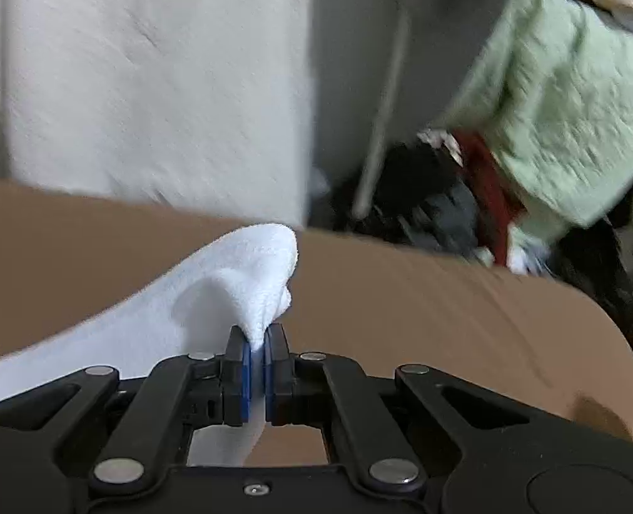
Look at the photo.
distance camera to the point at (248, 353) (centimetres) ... 12.2
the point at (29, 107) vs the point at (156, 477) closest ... point at (156, 477)
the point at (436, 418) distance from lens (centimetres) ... 7.7
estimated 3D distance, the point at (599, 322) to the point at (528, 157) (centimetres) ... 50.3
